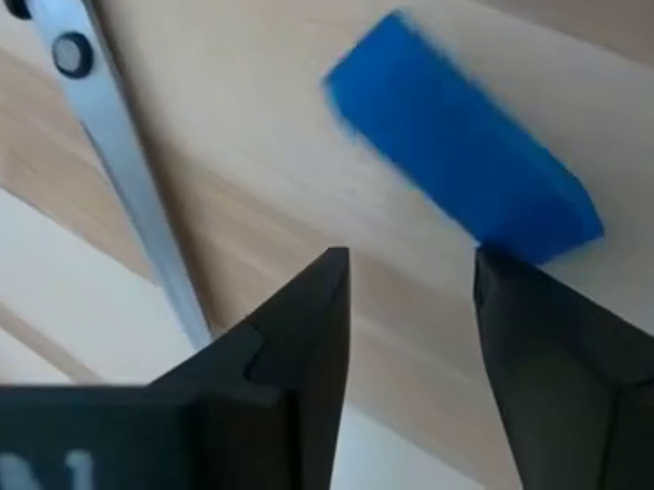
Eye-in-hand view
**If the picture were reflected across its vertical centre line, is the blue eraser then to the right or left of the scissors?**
left

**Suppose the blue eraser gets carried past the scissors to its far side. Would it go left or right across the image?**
left

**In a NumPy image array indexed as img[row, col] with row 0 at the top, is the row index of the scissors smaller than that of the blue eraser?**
yes

